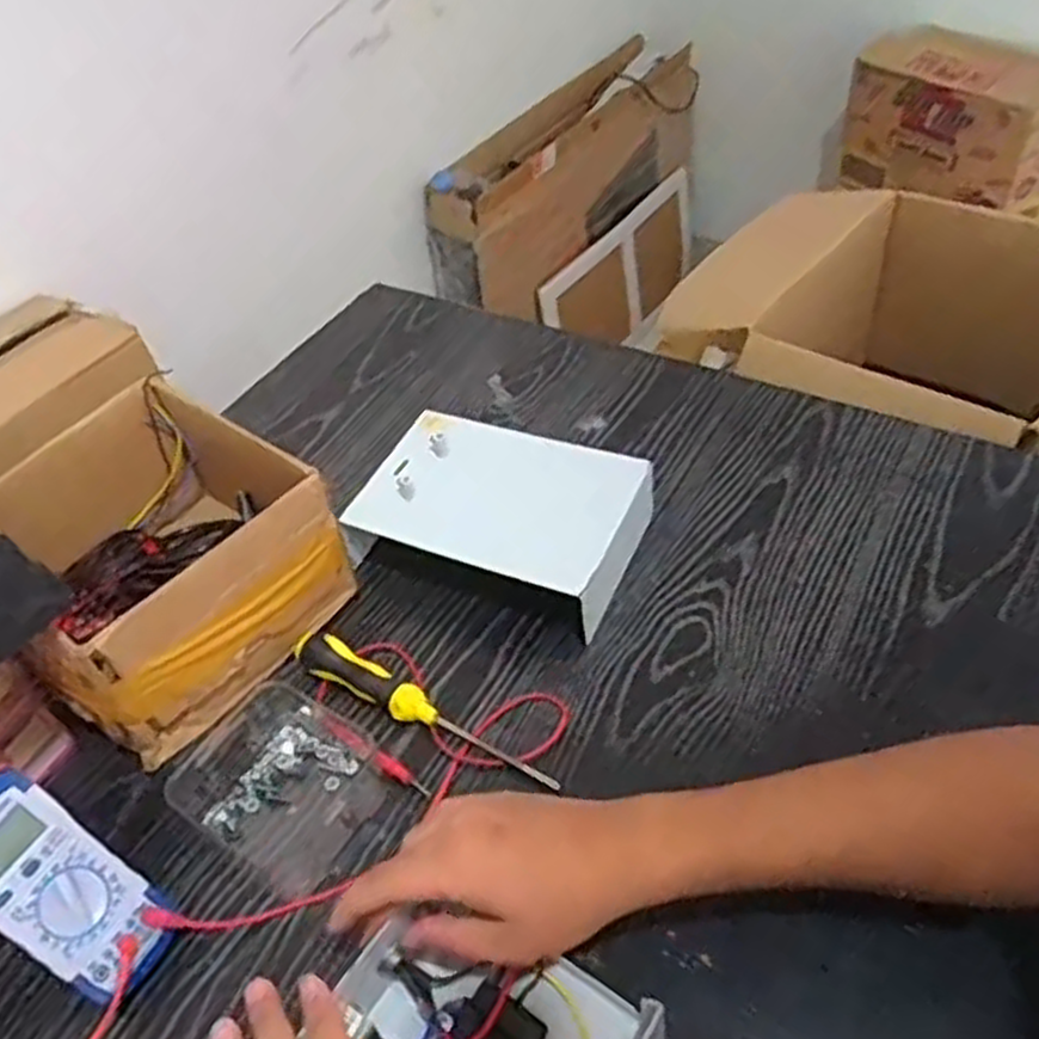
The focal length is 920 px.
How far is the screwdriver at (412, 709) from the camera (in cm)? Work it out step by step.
Opposite edges: (301, 642), (556, 792)
True span parallel to the image plane ≈ 20.3 cm
Span in the image = √((556 - 301)² + (792 - 642)²) = 296 px
Depth = focal length · true span / span in the image = 920 · 20.3 / 296 = 63.1 cm
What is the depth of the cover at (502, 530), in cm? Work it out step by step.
Opposite edges: (392, 448), (632, 561)
True span parallel to the image plane ≈ 20.8 cm
Span in the image = √((632 - 392)² + (561 - 448)²) = 265 px
Depth = focal length · true span / span in the image = 920 · 20.8 / 265 = 72.2 cm
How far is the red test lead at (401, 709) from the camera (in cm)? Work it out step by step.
Opposite edges: (146, 915), (571, 716)
True span parallel to the image plane ≈ 30.1 cm
Span in the image = √((571 - 146)² + (915 - 716)²) = 469 px
Depth = focal length · true span / span in the image = 920 · 30.1 / 469 = 59.0 cm
